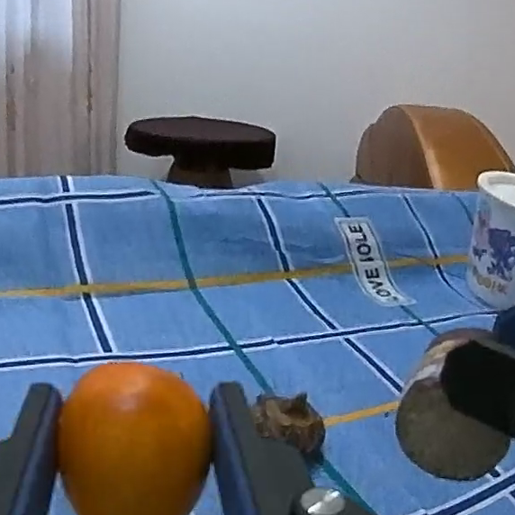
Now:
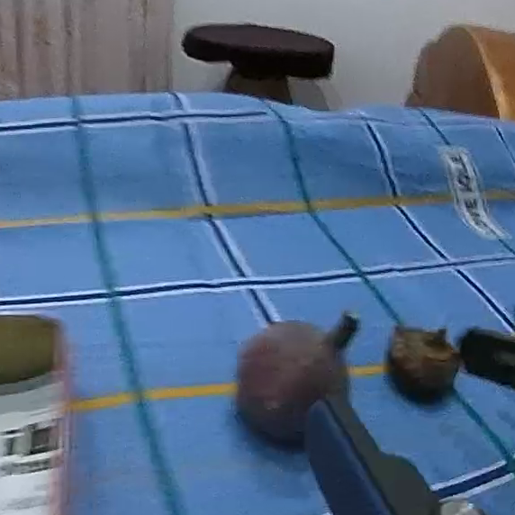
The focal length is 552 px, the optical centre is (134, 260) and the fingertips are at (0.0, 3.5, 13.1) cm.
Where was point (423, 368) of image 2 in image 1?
[281, 435]
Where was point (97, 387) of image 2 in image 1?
out of view
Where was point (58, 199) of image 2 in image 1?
out of view
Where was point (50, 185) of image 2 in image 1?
out of view
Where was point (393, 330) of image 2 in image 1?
[256, 399]
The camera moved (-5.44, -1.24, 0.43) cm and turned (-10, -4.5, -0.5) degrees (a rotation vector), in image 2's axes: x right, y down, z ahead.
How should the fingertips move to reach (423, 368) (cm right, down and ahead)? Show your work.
In image 1: (281, 435)
Lens distortion: too large to triangulate
Estimated depth ≈ 23.2 cm
Right of the camera ≈ 13.7 cm
Down from the camera ≈ 5.1 cm
From the fingertips = (right, down, depth) - fingertips = (13.7, 5.1, 23.2) - (0.0, 3.5, 13.1) = (13.7, 1.6, 10.1) cm
Between the fingers? no
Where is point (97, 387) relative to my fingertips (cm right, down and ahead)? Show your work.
In image 1: out of view, so can't triangulate
Estimated depth ≈ 24.5 cm
Right of the camera ≈ -1.7 cm
Down from the camera ≈ 5.8 cm
From the fingertips = (right, down, depth) - fingertips = (-1.7, 5.8, 24.5) - (0.0, 3.5, 13.1) = (-1.7, 2.3, 11.4) cm
Between the fingers? no
